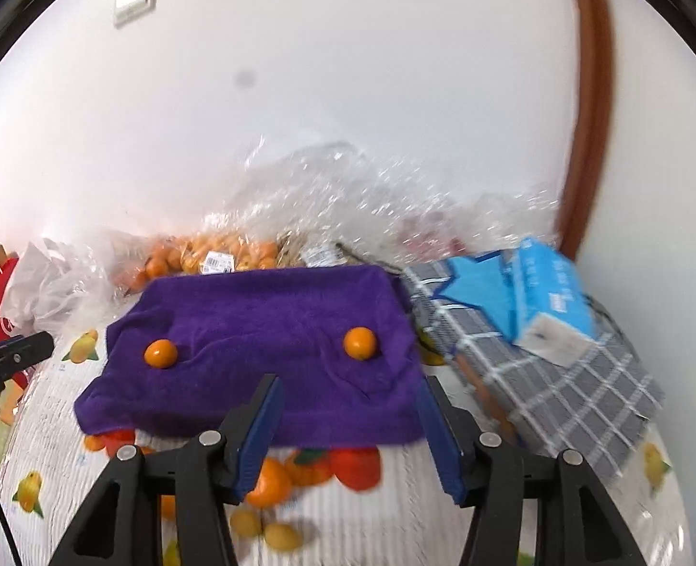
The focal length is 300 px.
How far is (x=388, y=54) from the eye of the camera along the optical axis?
34.8 centimetres

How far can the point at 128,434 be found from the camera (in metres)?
0.213

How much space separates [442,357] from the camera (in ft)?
1.004

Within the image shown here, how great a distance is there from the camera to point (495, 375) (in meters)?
0.226

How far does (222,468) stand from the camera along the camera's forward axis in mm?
61

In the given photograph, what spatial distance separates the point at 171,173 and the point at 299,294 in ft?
1.079

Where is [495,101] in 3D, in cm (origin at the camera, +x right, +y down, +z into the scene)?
(24.5, -31.2, 38.4)

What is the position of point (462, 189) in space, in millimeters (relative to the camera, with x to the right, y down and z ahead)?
(196, -163, 464)

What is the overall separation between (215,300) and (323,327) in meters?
0.157

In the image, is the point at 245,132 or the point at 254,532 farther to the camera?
the point at 245,132

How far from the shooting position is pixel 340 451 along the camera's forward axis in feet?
0.732

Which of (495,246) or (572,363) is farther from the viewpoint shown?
(495,246)

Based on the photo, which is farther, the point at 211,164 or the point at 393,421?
the point at 211,164

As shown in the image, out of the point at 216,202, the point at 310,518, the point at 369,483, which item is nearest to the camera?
the point at 310,518

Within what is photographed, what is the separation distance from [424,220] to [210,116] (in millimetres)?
384

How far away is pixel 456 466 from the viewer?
0.063m

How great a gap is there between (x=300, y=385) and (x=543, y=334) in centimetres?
25.4

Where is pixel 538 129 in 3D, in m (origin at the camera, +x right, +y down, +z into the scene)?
(0.344, -0.290, 0.405)

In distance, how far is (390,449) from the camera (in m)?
0.223

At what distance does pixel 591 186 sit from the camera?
405 millimetres

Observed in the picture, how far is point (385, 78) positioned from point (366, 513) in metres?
0.531

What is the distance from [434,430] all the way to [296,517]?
0.576ft

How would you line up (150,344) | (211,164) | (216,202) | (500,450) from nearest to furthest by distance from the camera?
(500,450), (150,344), (211,164), (216,202)
